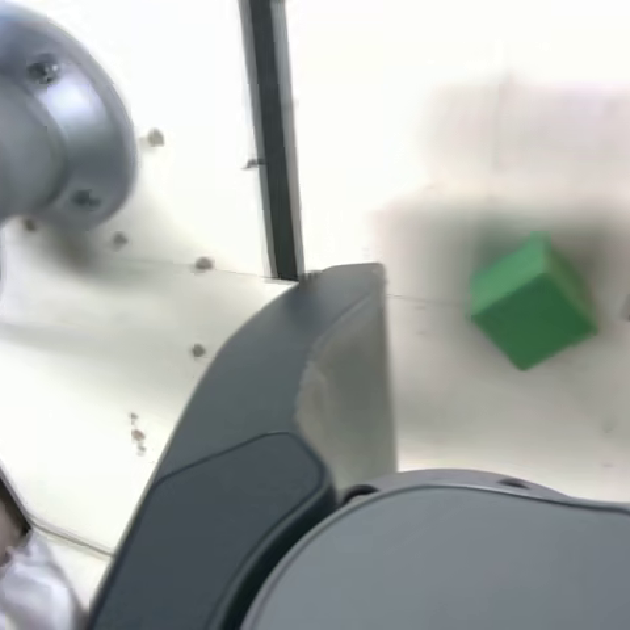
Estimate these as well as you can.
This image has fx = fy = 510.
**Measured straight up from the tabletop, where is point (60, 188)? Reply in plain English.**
Its height is 25 mm.

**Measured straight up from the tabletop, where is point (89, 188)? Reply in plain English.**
Its height is 16 mm.

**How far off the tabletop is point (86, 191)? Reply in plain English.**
It's 17 mm up.

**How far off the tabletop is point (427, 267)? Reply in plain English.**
It's 0 mm up.

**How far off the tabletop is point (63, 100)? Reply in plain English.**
It's 17 mm up.

